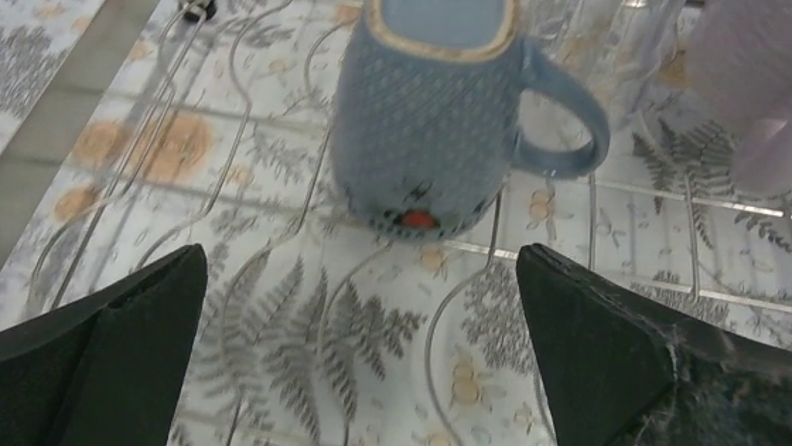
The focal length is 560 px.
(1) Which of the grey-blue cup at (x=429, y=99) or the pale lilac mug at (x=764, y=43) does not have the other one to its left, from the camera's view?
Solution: the grey-blue cup
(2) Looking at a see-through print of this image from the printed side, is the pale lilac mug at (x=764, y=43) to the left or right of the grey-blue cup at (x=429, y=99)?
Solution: right
